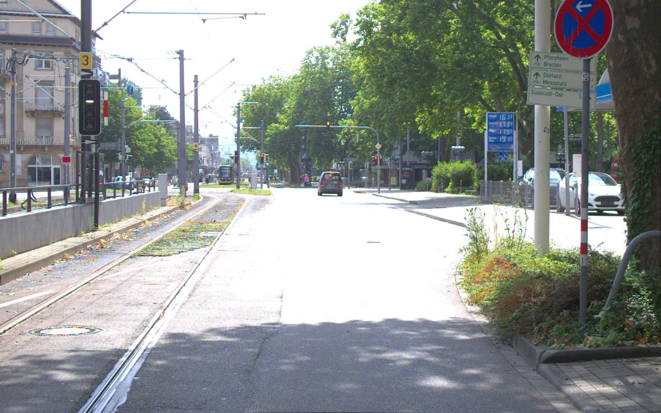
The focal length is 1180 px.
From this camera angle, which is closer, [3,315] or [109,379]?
[109,379]

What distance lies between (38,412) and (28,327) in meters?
4.28

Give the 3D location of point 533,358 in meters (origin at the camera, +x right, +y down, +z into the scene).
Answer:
(1.73, 1.31, 9.97)

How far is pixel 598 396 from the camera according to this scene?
8.33 m

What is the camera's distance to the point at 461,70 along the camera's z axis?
72.0m

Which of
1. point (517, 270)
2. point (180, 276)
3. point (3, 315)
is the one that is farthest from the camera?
point (180, 276)

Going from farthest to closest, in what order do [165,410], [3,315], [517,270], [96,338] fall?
[517,270] > [3,315] > [96,338] > [165,410]

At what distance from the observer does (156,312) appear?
1288 centimetres

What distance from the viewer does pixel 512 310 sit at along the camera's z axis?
1133 centimetres

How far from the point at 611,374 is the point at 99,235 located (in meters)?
17.5

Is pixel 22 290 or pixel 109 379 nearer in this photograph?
pixel 109 379

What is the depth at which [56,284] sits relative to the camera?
16.1 meters

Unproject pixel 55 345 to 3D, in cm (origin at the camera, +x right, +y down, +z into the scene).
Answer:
(-237, 124, 1023)

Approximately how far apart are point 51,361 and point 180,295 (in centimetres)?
530

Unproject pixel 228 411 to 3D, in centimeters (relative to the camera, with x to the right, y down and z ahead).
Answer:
(-65, 134, 762)

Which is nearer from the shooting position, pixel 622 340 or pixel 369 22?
pixel 622 340

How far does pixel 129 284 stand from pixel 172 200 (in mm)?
31854

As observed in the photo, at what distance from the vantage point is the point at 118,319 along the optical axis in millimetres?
12067

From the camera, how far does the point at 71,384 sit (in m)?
8.45

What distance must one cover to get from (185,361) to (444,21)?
194 feet

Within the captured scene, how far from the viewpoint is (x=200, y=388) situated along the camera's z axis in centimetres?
836

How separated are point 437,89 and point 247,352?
61.9m

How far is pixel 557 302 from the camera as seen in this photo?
10.5 meters
